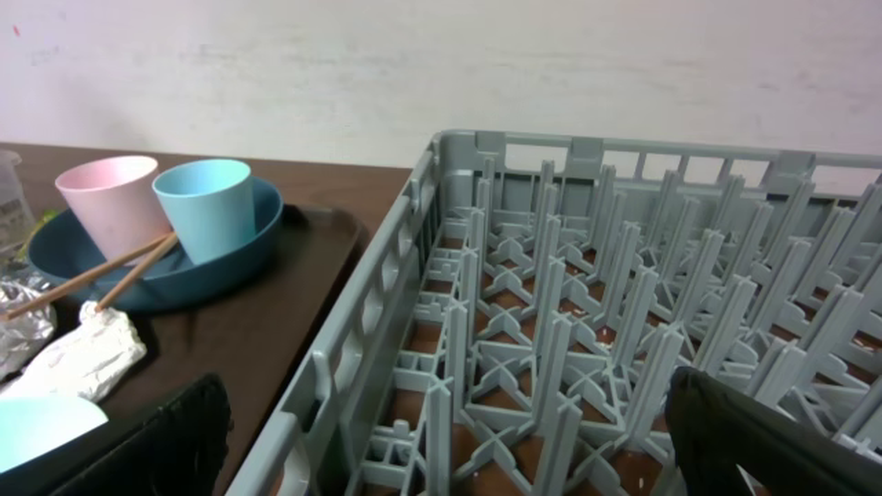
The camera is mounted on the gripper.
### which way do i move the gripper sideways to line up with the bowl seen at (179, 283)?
Left.

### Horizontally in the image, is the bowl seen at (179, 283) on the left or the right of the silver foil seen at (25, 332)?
Right.

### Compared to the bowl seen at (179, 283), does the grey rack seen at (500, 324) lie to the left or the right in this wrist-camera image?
Right.

